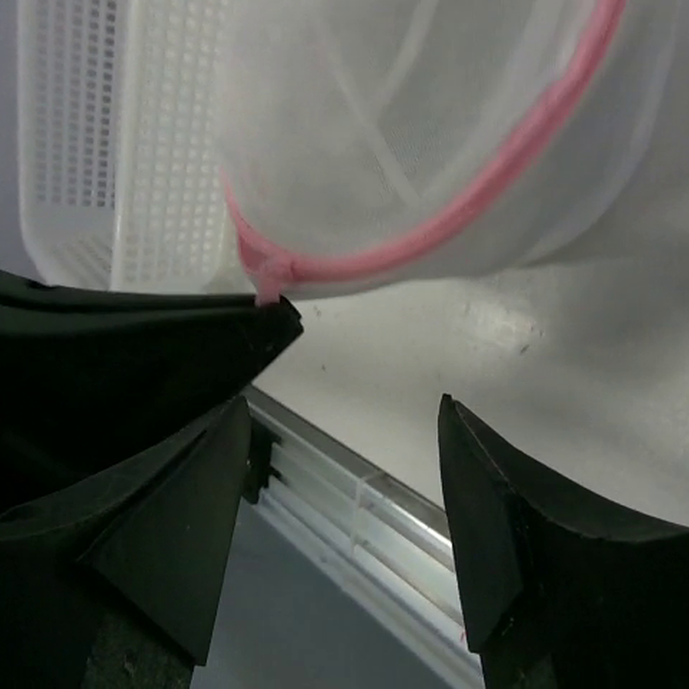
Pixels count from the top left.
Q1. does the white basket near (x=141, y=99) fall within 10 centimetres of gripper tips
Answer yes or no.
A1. no

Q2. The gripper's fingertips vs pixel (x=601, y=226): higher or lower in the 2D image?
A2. lower

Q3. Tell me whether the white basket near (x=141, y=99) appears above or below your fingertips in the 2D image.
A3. above

